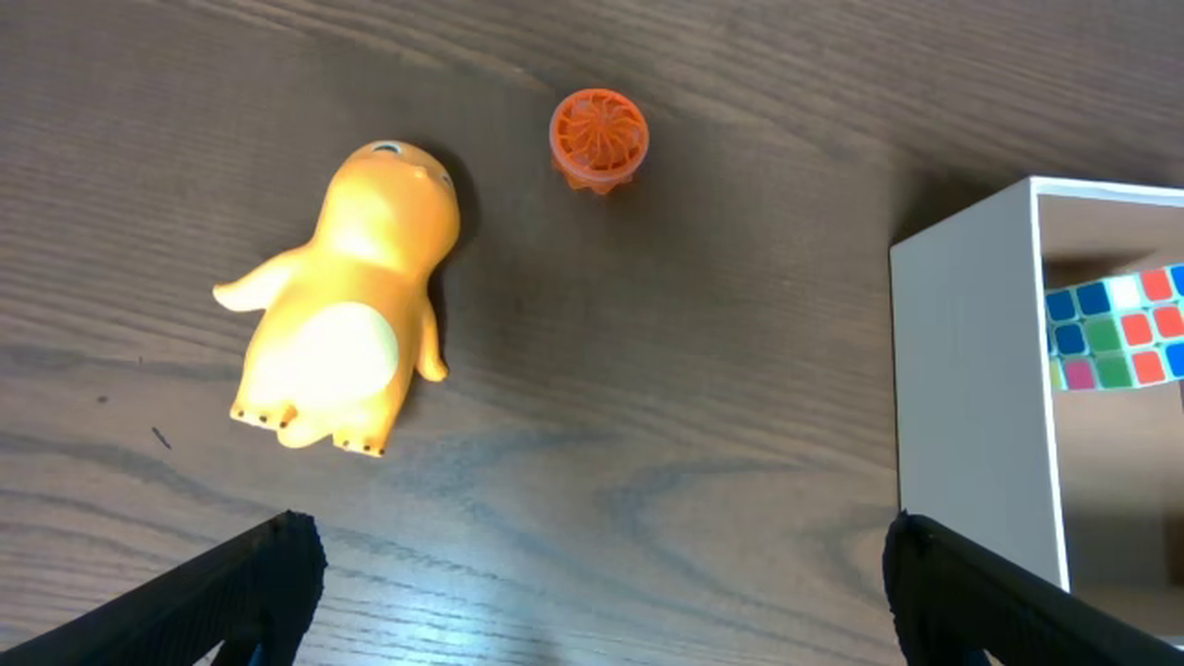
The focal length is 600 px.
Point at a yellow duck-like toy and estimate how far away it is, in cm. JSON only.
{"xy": [346, 333], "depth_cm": 23.9}
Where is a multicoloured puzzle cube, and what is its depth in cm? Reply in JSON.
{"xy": [1116, 317], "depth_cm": 29.7}
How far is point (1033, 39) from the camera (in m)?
0.384
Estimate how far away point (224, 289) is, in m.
0.252
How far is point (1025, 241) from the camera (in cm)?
24.5
